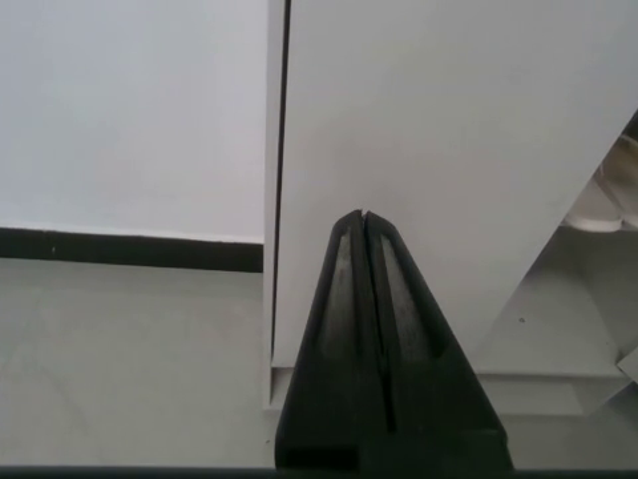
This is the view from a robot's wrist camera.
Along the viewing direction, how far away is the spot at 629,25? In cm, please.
24.0 centimetres
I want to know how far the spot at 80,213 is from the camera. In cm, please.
69.0 centimetres
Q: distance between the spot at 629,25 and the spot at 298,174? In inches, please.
8.3 inches
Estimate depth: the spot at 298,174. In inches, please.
11.8 inches
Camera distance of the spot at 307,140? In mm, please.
279 millimetres
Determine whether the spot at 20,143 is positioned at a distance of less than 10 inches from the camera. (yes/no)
no
